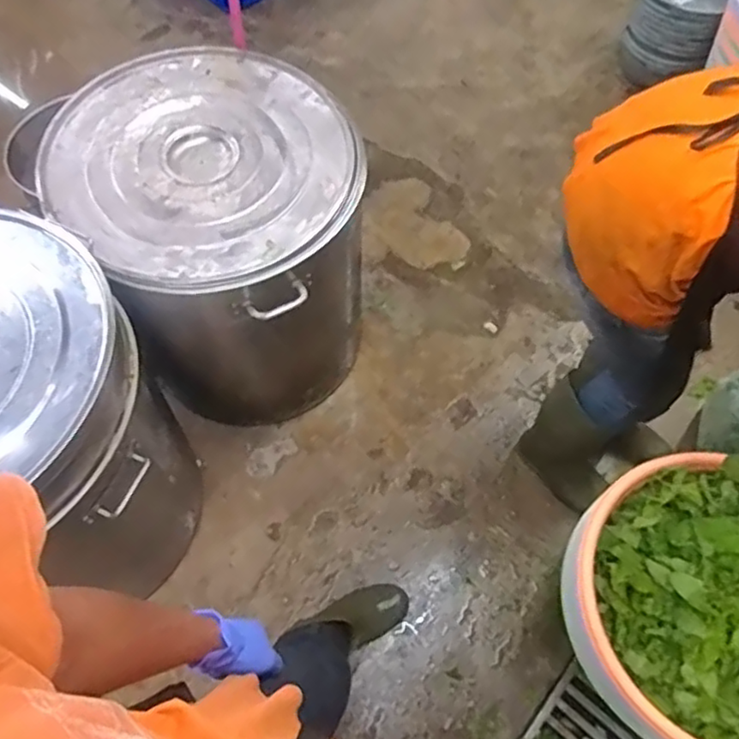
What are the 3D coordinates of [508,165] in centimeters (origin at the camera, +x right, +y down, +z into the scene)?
(46.7, -68.6, 211.3)

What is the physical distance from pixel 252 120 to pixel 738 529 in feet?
3.900

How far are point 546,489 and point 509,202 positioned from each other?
1069 millimetres

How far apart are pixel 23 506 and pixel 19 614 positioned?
69mm

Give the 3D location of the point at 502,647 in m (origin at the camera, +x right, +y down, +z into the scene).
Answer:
(0.295, 0.616, 1.395)

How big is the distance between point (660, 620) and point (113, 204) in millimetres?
1245

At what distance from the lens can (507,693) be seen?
1348 millimetres

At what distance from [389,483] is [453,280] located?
0.653 meters

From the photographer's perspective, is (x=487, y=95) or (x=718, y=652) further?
(x=487, y=95)

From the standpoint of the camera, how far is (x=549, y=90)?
92.91 inches

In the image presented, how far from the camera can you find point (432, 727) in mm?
1328

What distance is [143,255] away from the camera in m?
1.162

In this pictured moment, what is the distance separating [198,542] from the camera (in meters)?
1.525

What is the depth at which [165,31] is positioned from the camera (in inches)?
97.85

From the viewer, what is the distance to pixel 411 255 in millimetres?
1929

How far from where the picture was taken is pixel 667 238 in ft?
2.632

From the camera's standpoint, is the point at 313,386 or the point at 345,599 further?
the point at 313,386

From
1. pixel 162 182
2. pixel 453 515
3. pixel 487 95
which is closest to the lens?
pixel 162 182

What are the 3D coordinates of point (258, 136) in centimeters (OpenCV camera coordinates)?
(-22.9, -48.1, 130.2)

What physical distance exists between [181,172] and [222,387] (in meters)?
0.454

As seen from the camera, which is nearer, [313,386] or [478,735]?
[478,735]

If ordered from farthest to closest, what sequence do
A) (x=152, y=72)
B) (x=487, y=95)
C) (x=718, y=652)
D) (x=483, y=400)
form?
(x=487, y=95), (x=483, y=400), (x=152, y=72), (x=718, y=652)

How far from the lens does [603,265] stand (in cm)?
90.7
